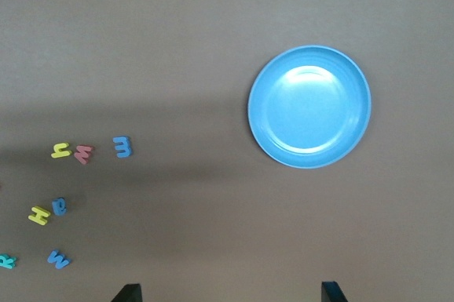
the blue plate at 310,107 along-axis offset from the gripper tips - 35.9 centimeters.
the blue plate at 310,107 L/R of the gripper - Right.
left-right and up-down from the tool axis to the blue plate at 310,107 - 11.0 centimeters right, then 13.3 centimeters up.
